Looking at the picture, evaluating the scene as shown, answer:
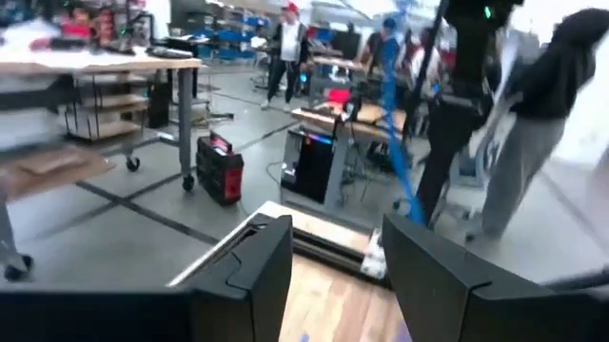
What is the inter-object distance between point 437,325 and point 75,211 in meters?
2.421

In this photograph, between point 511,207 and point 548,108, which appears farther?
point 511,207

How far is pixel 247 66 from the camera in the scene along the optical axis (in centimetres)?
675.9

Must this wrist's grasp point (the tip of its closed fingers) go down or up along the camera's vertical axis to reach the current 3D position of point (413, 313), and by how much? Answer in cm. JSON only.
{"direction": "down", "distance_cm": 1.8}

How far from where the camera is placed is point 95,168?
5.409ft

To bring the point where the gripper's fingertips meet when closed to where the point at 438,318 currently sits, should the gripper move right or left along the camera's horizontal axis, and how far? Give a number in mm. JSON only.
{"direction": "right", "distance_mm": 19}

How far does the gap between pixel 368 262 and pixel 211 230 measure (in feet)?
4.974

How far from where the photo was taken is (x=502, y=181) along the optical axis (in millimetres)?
2252

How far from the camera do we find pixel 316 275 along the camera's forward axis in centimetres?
68.2

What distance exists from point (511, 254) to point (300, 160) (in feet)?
5.851

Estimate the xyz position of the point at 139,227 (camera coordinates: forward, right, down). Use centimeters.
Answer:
(191.3, -104.3, 33.8)

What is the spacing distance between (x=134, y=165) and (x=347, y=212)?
5.943 ft

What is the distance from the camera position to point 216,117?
13.811 feet

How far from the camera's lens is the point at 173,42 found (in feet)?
11.802

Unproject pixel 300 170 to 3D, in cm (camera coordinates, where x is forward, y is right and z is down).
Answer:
(261.4, -5.2, -2.5)

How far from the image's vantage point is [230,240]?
28.40 inches

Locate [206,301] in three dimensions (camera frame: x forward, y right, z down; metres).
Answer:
(0.040, -0.013, 0.017)

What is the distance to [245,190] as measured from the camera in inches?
101.45

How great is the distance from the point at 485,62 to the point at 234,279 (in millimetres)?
444

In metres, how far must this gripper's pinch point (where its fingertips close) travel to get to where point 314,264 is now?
0.631

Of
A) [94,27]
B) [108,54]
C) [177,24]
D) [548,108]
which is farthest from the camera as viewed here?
[177,24]

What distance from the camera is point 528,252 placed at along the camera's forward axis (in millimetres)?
2367

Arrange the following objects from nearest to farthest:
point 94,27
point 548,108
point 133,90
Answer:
point 94,27 → point 548,108 → point 133,90

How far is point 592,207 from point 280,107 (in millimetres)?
4440

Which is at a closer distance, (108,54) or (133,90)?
(108,54)

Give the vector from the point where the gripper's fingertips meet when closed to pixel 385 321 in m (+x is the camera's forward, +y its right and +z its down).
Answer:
(0.484, 0.144, 0.268)

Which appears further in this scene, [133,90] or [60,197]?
[133,90]
